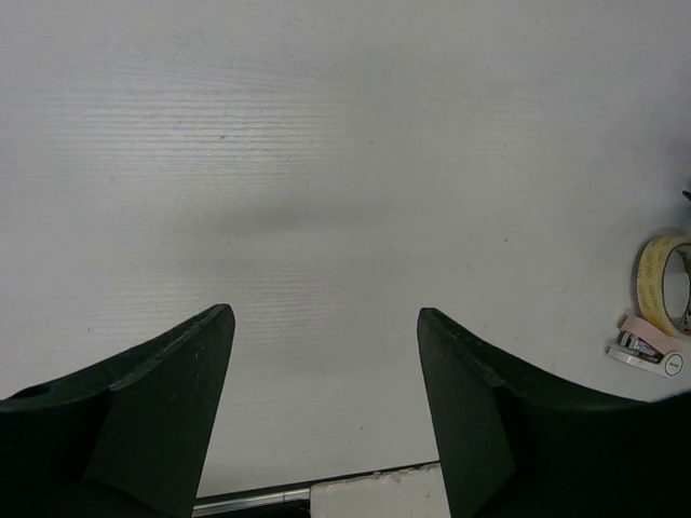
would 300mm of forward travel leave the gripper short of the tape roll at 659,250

No.

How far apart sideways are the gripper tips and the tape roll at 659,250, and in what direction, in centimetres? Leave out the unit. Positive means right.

27.9

